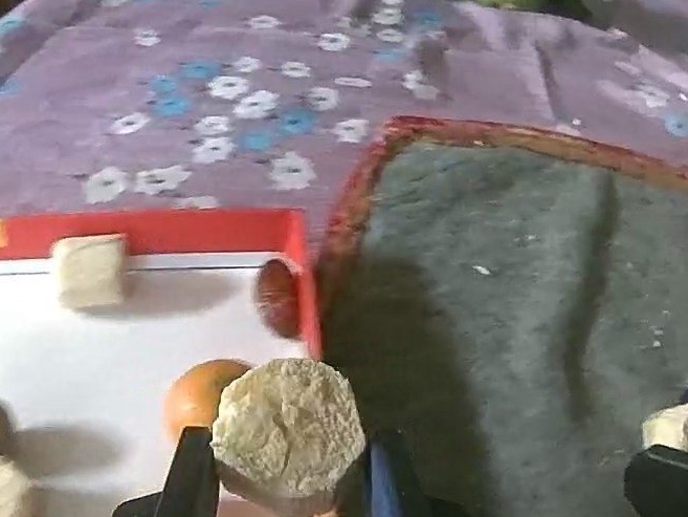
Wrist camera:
1. Please identify which of the grey mat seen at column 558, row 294 and the pale chunk is nearest the camera.
the pale chunk
2. Find the true width of the pale chunk. Don't use digits.
three centimetres
3. depth of the red tray
Don't use digits.
twenty-three centimetres
4. Estimate the real-world distance between the red tray seen at column 296, row 283 and the pale chunk seen at column 286, row 425. Don't use digits.
twelve centimetres
